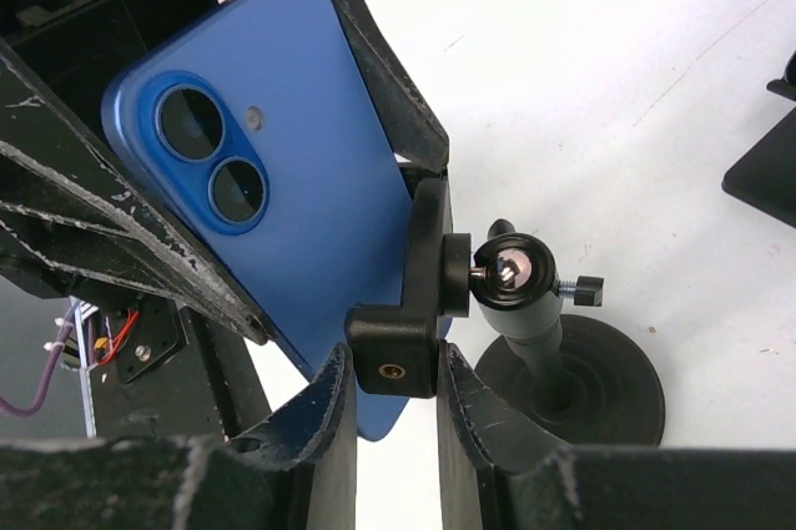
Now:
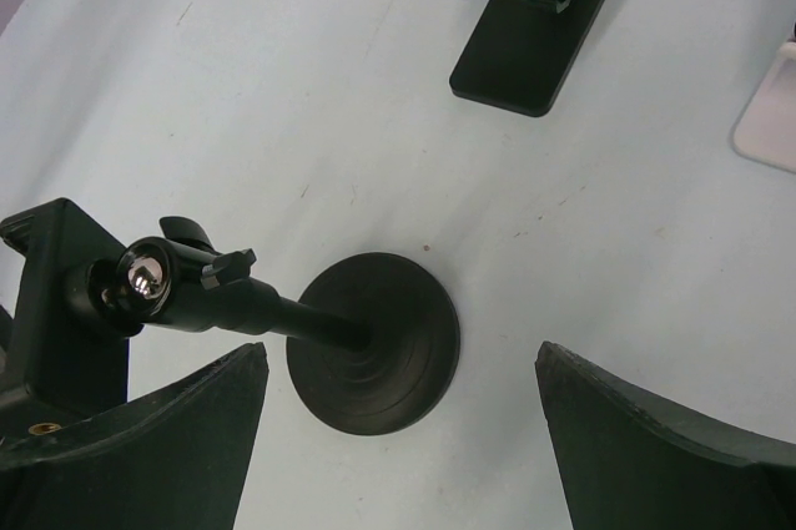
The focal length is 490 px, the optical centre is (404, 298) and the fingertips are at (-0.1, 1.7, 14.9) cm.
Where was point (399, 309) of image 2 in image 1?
[610, 384]
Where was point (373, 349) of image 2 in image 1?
[571, 413]
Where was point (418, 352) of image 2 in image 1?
[622, 431]
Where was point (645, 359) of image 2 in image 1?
out of view
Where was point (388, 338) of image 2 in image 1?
[590, 408]
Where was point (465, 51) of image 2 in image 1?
[752, 149]
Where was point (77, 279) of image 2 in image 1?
[459, 248]
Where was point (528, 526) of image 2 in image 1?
out of view
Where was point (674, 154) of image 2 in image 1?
out of view
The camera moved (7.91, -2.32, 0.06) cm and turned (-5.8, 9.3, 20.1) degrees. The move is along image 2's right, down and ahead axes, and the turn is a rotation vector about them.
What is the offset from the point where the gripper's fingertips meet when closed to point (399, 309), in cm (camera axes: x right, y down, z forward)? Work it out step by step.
Match in image 1: (610, 384)
Lens distortion: small
Without the rotation = (610, 384) rotated by (5.8, -9.3, -20.1) degrees = (530, 273)
Disparity in x = 530 - 399 = 131 px
Pixels from centre = 530 - 404 = 126 px
Depth = (focal length × move right - pixels from centre × move ahead) / disparity = (490 × 7.91 - 126 × 0.06) / 131 = (3875.9 - 7.56) / 131 = 3868.34 / 131 = 29.5 cm
Right of the camera = (x - centre x) × depth / focal length = (399 - 404) × 29.5 / 490 = -0.3 cm
Down from the camera = (y - centre y) × depth / focal length = (309 - 298) × 29.5 / 490 = 0.7 cm
Offset = (right, down, depth) - fingertips = (-0.3, 0.7, 29.5) - (-0.1, 1.7, 14.9) = (-0.2, -1.0, 14.6) cm
Between the fingers? no
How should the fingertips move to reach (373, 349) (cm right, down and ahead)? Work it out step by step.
Match in image 1: (571, 413)
Lens distortion: small
Without the rotation = (571, 413) rotated by (5.8, -9.3, -20.1) degrees = (505, 312)
Disparity in x = 505 - 373 = 132 px
Pixels from centre = 505 - 404 = 101 px
Depth = (focal length × move right - pixels from centre × move ahead) / disparity = (490 × 7.91 - 101 × 0.06) / 132 = (3875.9 - 6.06) / 132 = 3869.84 / 132 = 29.3 cm
Right of the camera = (x - centre x) × depth / focal length = (373 - 404) × 29.3 / 490 = -1.9 cm
Down from the camera = (y - centre y) × depth / focal length = (349 - 298) × 29.3 / 490 = 3.0 cm
Offset = (right, down, depth) - fingertips = (-1.9, 3.0, 29.3) - (-0.1, 1.7, 14.9) = (-1.8, 1.3, 14.4) cm
Between the fingers? no
